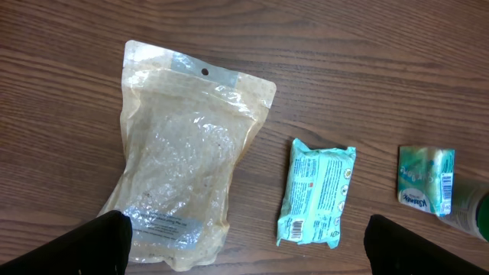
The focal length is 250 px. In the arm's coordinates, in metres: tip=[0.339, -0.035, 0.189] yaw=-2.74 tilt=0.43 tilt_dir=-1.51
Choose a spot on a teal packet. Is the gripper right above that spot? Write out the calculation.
Teal packet: pixel (322, 166)
Spot straight below the gripper: (220, 162)
Error right in the image: about 0.113 m
Error up in the image: about -0.007 m
Image right, in the arm's axes = (cos(yaw), sin(yaw)) = (cos(-2.74), sin(-2.74)) = (-0.920, -0.391)
Image up, in the arm's axes = (-sin(yaw), cos(yaw)) = (0.391, -0.920)
Move = error right * image right + error up * image up = 0.113 * (-0.920, -0.391) + (-0.007) * (0.391, -0.920) = (-0.107, -0.038) m
New position = tip + move = (0.339, -0.035) + (-0.107, -0.038) = (0.232, -0.073) m
Length of the move = sqrt((-0.107)^2 + (-0.038)^2) = 0.114 m
Lined up (within 0.02 m)? 0.114 >= 0.02, so no
